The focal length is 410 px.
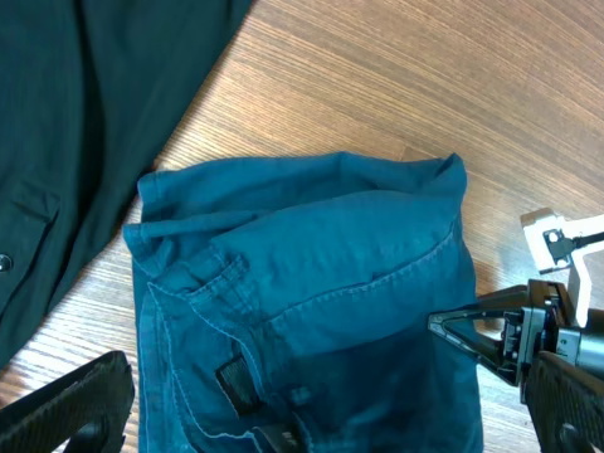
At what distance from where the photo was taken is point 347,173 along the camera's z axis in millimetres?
316

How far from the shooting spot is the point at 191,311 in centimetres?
28.9

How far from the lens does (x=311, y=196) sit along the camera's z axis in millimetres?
315

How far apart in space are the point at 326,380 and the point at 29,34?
11.86 inches

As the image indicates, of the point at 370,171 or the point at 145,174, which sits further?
the point at 370,171

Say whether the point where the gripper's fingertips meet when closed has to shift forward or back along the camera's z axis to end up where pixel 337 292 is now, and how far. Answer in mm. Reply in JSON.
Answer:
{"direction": "forward", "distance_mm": 212}

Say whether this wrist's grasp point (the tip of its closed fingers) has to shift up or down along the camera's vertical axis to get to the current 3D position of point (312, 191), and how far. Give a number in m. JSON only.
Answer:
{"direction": "up", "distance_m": 0.060}

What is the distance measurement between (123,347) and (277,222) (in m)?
0.14

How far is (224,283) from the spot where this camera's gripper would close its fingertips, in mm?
205

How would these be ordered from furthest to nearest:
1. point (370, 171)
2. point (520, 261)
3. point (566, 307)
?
point (520, 261) > point (370, 171) > point (566, 307)

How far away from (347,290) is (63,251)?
193 mm

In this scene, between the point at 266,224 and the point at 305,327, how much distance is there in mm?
82

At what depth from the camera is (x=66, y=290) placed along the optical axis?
27.7 cm

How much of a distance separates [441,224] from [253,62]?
18.9 cm

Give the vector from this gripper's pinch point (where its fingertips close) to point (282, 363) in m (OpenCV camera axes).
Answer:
(-0.020, 0.067, 0.207)

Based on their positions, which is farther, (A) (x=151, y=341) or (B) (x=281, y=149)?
(B) (x=281, y=149)

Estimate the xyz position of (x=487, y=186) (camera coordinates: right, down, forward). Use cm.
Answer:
(16.6, -3.6, 35.4)

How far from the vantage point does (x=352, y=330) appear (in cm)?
31.1

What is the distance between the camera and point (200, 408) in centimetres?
28.9

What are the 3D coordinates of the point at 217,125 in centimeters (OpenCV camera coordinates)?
(-6.1, -7.3, 29.9)

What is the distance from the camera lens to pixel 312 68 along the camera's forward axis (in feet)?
1.03

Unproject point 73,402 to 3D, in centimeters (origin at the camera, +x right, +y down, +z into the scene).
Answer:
(-4.1, 3.2, 7.7)

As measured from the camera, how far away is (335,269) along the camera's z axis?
306mm

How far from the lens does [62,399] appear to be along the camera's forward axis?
74 millimetres

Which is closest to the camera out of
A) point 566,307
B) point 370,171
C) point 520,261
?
point 566,307

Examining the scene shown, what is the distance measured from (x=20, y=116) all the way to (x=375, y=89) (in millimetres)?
244

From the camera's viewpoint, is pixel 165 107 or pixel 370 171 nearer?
pixel 165 107
